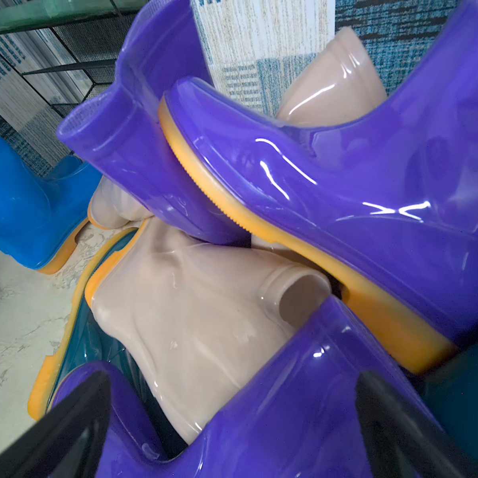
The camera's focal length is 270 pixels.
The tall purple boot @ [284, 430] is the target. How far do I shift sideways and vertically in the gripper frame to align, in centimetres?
right 2.7, then down 6.5

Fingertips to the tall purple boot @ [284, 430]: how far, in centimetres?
7.4

